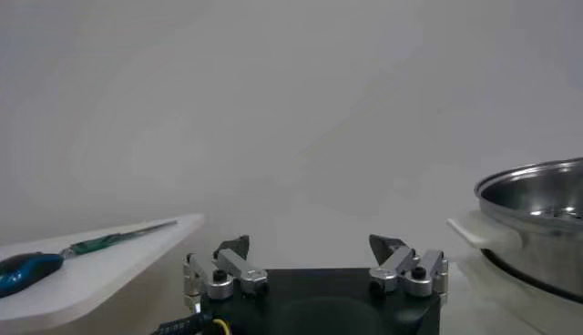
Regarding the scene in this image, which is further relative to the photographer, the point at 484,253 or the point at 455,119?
the point at 455,119

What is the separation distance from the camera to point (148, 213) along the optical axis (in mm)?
692

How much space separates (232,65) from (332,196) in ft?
1.138

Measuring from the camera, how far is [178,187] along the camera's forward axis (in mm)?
678

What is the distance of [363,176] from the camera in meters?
0.640

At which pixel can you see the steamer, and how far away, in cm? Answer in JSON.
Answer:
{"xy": [536, 218], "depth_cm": 26.9}

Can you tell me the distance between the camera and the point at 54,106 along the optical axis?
671 millimetres

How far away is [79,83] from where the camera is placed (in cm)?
65.7

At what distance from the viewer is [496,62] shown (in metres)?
0.582

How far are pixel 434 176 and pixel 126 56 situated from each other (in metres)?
0.704

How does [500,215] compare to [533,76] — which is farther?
[533,76]

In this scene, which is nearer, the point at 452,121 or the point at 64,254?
the point at 64,254

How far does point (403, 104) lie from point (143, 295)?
29.79 inches

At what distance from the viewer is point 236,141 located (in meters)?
0.650

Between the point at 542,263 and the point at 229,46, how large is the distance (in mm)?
607

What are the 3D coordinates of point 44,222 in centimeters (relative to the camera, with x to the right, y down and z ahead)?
(-60.7, 12.7, 71.8)

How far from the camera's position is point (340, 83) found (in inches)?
24.16

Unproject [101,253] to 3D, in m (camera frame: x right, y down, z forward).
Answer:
(-0.303, 0.130, 0.465)
